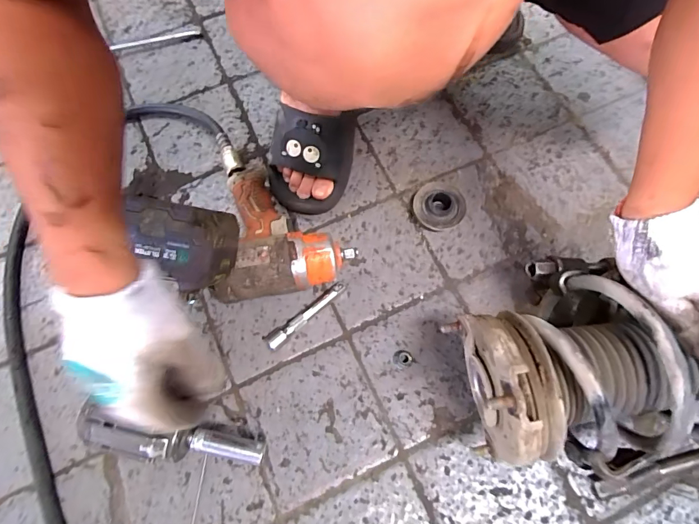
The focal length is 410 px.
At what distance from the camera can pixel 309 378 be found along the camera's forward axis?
0.511 m

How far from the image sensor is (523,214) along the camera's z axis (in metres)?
0.585

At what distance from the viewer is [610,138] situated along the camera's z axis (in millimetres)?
632

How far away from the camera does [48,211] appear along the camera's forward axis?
0.282 m

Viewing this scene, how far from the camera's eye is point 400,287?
1.796 feet

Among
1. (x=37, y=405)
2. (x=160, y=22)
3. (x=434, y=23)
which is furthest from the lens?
(x=160, y=22)

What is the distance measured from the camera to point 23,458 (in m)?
0.495

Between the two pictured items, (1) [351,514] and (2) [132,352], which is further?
(1) [351,514]

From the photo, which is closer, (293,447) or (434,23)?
(434,23)

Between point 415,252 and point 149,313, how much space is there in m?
0.362

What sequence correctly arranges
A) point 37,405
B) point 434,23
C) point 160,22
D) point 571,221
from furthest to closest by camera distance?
point 160,22 → point 571,221 → point 37,405 → point 434,23

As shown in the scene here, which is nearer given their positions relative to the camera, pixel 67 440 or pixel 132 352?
pixel 132 352

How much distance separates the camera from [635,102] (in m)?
0.644

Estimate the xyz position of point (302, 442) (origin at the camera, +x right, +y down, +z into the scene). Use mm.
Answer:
(-55, 215, 487)

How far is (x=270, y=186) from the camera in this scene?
59.3 cm

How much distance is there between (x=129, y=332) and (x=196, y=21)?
65.1cm

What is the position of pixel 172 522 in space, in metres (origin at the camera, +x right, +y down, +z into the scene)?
(-0.200, 0.294, 0.464)

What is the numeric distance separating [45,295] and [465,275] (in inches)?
22.61

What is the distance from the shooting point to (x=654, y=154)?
336mm

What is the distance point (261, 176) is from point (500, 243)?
0.346 m

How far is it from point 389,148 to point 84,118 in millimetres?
419

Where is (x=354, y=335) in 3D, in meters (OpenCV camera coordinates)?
(0.007, 0.094, 0.528)

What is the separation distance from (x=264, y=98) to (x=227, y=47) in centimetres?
12.7
